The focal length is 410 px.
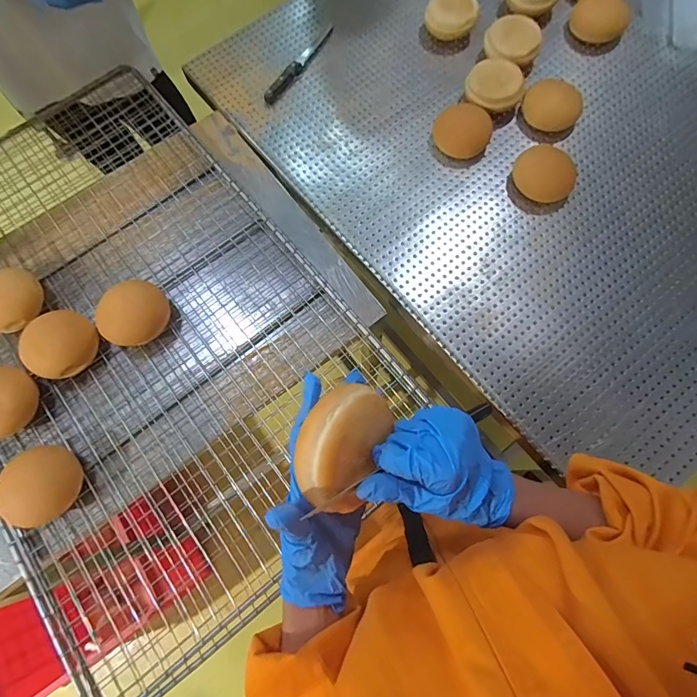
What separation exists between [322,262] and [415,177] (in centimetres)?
22.7

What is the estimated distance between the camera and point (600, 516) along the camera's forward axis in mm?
340

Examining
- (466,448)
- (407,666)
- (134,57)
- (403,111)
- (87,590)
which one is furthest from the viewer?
(134,57)

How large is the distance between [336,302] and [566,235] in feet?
1.287

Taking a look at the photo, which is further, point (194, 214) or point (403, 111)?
point (403, 111)

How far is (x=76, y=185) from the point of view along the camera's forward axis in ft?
2.332

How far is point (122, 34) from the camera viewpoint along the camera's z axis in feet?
2.826

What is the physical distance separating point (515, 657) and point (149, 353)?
1.901ft

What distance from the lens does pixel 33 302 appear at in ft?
2.033

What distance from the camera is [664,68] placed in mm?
776

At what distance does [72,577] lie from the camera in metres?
0.530

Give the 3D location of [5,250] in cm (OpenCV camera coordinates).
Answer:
(-57.1, -16.4, 68.2)

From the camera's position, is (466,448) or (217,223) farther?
(217,223)

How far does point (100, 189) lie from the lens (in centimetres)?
70.6

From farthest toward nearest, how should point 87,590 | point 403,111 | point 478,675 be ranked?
point 403,111
point 87,590
point 478,675

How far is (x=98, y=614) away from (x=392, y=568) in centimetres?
37.5

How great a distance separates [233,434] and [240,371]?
9.2 cm

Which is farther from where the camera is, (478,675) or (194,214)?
(194,214)

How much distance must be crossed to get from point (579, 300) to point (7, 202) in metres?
0.956

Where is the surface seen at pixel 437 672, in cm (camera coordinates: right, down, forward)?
(5.3, 19.4, 24.5)

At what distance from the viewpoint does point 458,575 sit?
272 mm

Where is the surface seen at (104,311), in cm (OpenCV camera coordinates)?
(-35.1, -5.4, 58.9)

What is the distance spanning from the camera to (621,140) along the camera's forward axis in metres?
0.732
